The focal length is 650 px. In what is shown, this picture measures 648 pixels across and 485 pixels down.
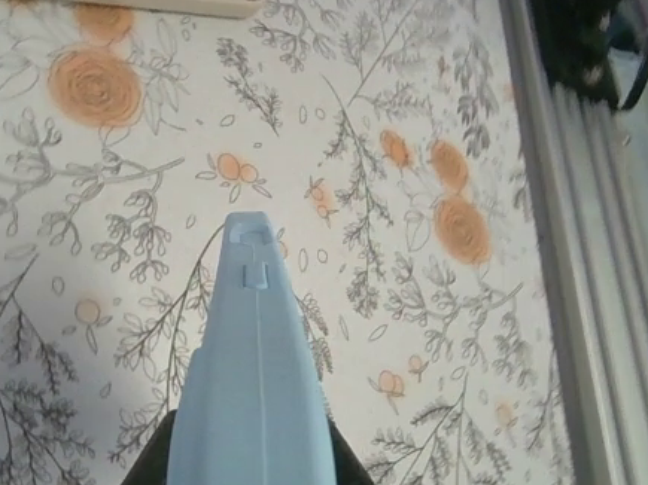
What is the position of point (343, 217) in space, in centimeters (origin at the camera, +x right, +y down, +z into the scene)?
(0.8, -1.2, 30.9)

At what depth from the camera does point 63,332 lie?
0.211 m

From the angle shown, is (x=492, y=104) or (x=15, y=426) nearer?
(x=15, y=426)

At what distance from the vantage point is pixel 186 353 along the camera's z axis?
0.236 m

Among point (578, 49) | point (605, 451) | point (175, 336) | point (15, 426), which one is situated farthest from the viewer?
point (578, 49)

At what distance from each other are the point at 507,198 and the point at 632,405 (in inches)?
5.14

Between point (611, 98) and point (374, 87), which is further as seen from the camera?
point (611, 98)

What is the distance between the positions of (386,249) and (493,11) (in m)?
0.248

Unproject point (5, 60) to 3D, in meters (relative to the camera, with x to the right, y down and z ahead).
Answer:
(-0.124, -0.071, 0.235)

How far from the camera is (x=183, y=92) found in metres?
0.281

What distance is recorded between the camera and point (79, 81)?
0.251 meters

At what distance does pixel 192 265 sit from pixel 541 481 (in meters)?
0.196

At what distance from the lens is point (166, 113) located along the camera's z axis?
0.888 ft

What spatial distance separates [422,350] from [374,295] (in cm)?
3.4

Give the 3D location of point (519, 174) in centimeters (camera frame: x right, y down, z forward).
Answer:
(11.7, -4.2, 41.1)

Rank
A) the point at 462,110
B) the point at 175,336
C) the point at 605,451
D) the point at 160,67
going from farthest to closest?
the point at 462,110
the point at 605,451
the point at 160,67
the point at 175,336

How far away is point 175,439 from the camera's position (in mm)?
77

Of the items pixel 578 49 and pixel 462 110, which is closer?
pixel 462 110

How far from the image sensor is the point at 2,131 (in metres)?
0.223

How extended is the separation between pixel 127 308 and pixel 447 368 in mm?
157

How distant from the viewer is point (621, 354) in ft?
1.289

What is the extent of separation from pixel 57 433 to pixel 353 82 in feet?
0.775

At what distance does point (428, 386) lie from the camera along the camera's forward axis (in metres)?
0.301
